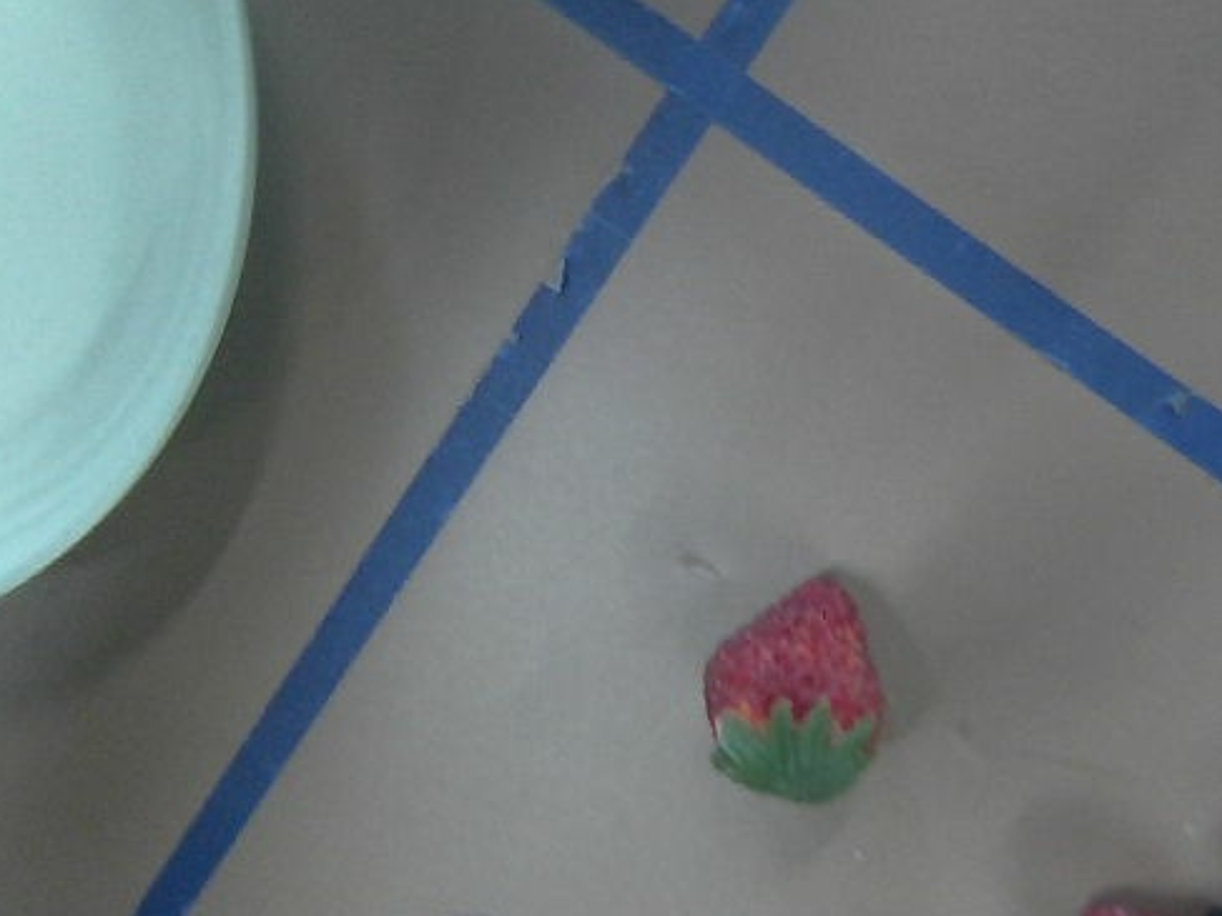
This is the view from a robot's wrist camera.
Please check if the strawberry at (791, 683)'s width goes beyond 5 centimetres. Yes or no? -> no
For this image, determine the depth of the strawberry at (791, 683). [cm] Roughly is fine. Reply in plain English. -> 19 centimetres from the camera.
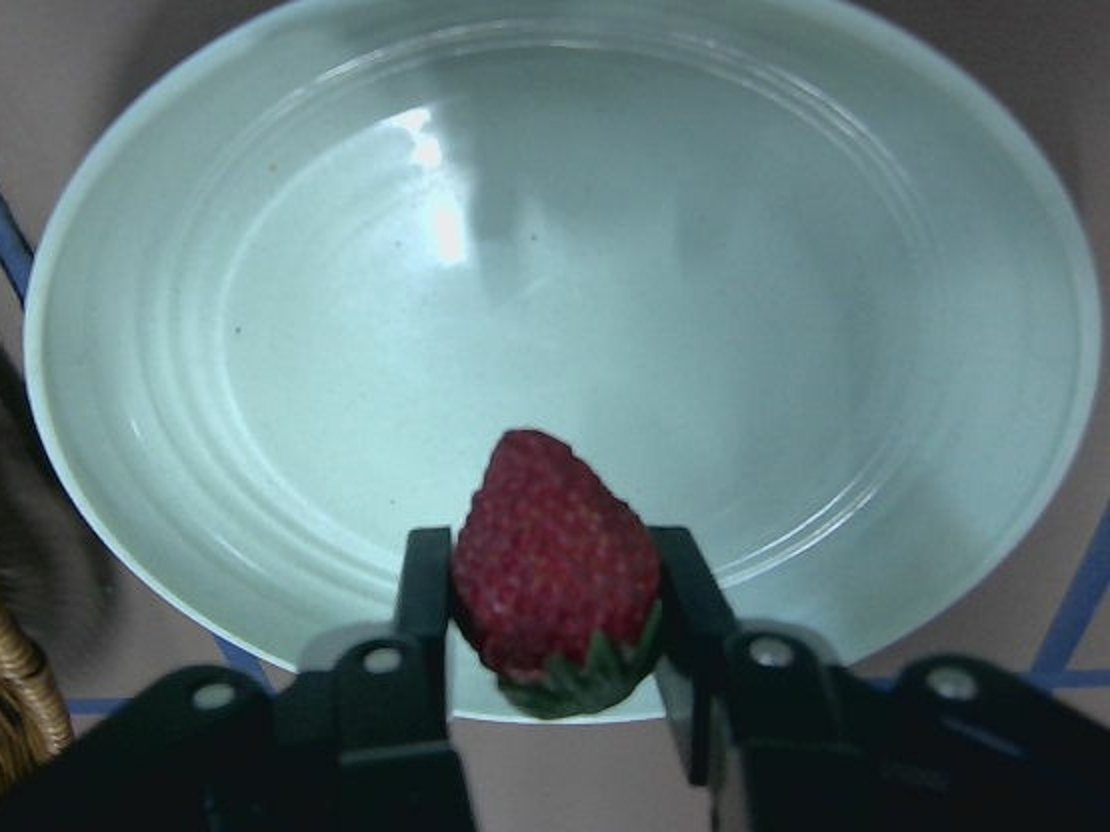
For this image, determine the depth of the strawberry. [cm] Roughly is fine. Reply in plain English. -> 13 centimetres from the camera.
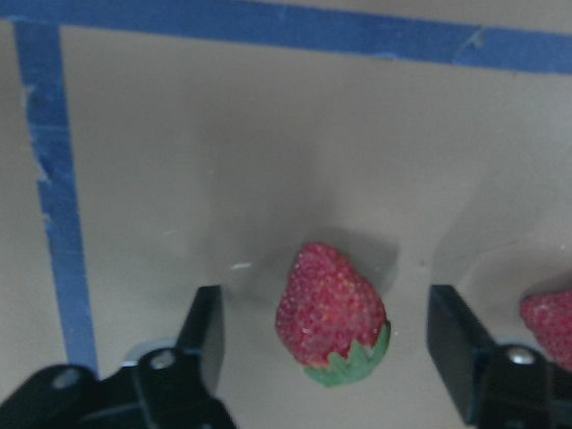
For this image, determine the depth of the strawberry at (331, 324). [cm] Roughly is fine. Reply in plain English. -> 13 centimetres from the camera.
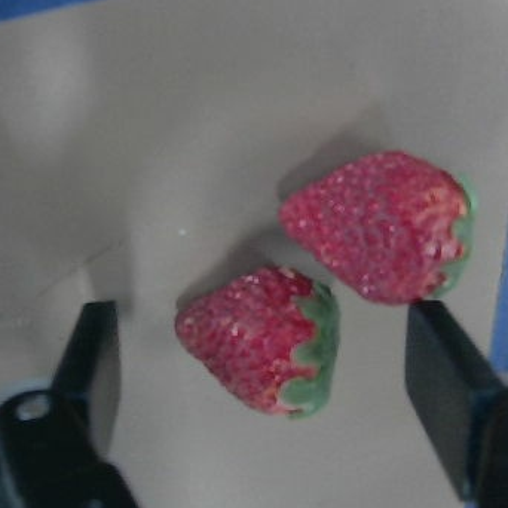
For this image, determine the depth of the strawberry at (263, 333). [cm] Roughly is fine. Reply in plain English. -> 14 centimetres from the camera.
